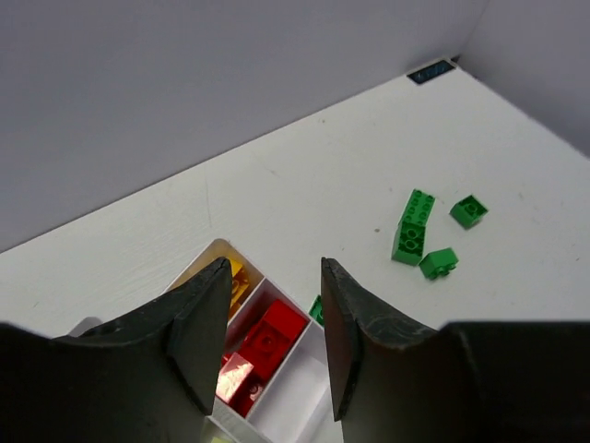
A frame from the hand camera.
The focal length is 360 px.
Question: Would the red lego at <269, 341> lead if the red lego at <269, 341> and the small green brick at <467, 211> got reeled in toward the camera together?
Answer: yes

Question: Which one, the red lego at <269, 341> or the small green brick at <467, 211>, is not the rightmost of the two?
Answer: the red lego

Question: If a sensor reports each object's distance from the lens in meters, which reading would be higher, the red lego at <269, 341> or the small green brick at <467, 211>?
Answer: the small green brick

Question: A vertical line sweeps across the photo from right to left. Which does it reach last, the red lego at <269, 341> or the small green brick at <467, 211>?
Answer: the red lego

